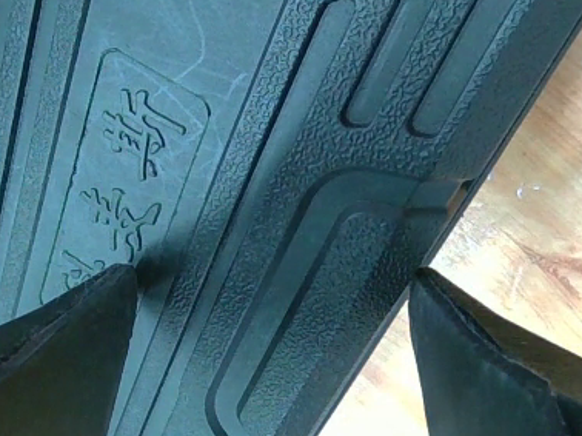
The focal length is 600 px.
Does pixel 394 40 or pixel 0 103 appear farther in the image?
pixel 0 103

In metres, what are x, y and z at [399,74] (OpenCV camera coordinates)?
(0.019, -0.025, 0.103)

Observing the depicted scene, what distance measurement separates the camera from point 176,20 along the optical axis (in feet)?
0.384

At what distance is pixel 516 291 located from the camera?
0.188m

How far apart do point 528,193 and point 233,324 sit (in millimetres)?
97

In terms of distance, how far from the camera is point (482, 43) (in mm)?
96

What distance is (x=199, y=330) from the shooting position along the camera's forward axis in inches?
5.65

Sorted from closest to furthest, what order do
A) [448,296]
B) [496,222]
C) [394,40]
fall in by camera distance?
[394,40] → [448,296] → [496,222]

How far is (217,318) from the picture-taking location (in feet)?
0.457

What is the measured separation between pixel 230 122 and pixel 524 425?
76mm

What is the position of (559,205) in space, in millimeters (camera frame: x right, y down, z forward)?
(78, -4, 174)

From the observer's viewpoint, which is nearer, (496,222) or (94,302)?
(94,302)

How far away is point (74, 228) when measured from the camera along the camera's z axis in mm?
151

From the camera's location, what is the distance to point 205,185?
12.7cm

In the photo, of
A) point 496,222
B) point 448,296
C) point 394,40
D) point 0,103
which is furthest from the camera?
point 496,222

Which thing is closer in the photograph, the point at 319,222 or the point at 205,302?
the point at 319,222

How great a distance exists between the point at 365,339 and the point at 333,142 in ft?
0.153

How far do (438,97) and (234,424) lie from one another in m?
0.096

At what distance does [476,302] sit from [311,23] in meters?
0.061

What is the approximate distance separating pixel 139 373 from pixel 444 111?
10.5 centimetres

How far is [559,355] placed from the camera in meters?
0.091

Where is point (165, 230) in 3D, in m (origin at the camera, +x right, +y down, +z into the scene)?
(-0.028, 0.003, 0.136)

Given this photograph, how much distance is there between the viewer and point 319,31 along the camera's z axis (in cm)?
10.5
